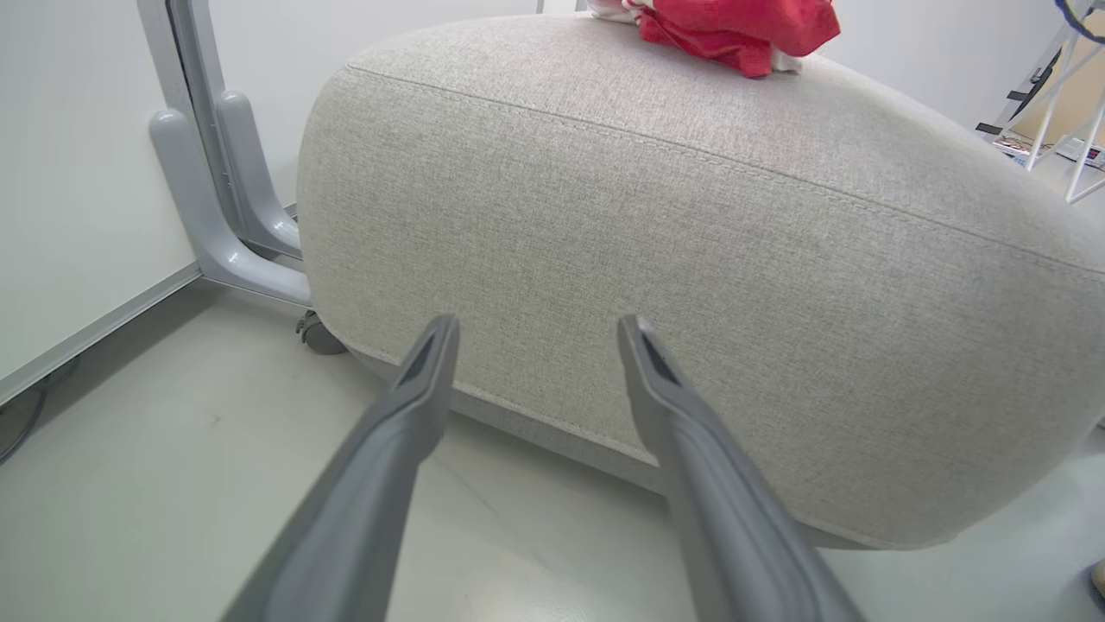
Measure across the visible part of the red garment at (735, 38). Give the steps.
Physical span ≈ 12.5 cm
Edge pixels: (642, 38), (831, 38)
Span in pixels = 831 - 642 = 189 px
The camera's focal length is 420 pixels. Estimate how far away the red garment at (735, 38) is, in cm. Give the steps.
Distance from the camera = focal length * physical span / span in pixels = 420 * 12.5 / 189 = 27.8 cm
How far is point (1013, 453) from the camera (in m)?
0.218
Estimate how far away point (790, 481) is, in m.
0.275
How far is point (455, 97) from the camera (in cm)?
24.9
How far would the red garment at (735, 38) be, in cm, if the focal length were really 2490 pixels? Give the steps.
Distance from the camera = focal length * physical span / span in pixels = 2490 * 12.5 / 189 = 164.7 cm
